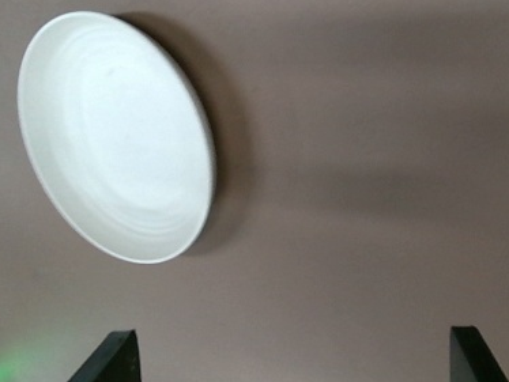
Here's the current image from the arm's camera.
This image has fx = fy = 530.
- Are my fingertips within 30 inches of the plate @ (116, 136)? Reply YES or NO.
- YES
